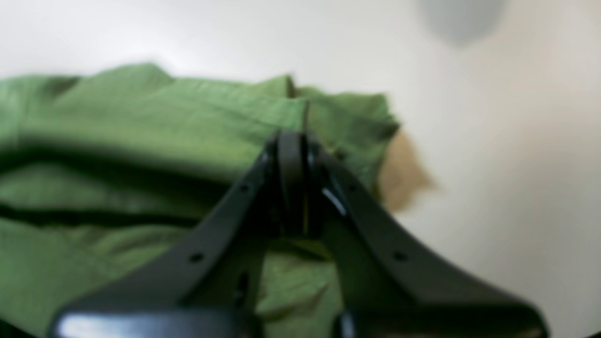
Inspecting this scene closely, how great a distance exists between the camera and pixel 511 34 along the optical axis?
209mm

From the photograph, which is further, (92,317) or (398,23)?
(398,23)

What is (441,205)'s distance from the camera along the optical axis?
17.6cm

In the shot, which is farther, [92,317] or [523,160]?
[523,160]

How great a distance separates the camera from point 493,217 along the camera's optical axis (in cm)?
17.4

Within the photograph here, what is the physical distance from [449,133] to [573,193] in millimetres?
93

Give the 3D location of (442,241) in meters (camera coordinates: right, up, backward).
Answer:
(0.093, -0.048, -0.170)

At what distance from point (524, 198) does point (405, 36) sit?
0.150m

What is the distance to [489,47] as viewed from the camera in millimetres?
206

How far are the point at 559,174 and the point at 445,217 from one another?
0.300 ft

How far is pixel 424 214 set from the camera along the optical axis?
17.4cm

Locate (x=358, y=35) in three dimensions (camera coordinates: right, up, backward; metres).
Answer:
(0.047, 0.109, -0.210)

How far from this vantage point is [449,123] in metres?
0.191

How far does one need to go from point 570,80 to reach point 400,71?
134 millimetres

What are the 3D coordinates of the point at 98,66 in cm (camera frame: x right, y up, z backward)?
(-16.3, 8.2, -20.4)

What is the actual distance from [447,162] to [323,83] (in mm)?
107

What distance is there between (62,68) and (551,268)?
0.386 m

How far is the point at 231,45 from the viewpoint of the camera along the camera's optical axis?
0.207 meters

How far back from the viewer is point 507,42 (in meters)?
0.207

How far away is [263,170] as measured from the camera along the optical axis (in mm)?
92
